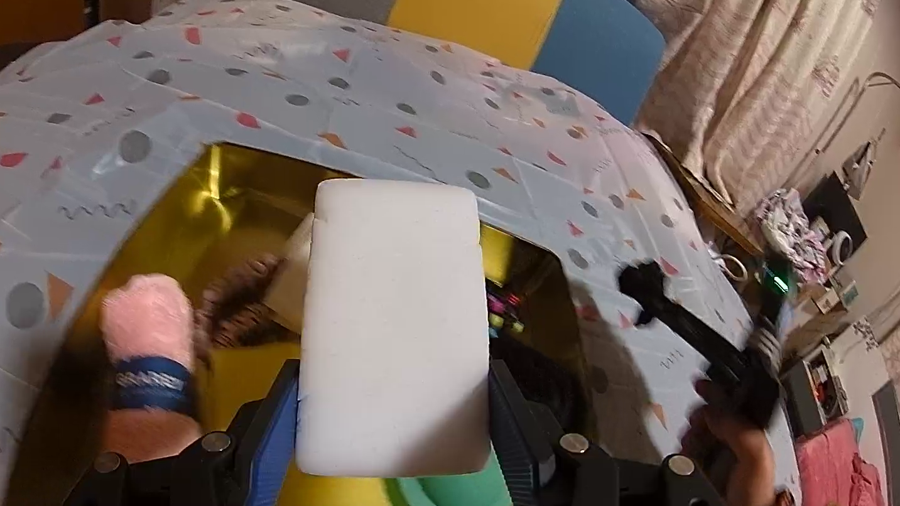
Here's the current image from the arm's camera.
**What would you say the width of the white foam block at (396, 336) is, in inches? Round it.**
2 in

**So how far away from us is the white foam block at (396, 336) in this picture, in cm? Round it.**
11 cm

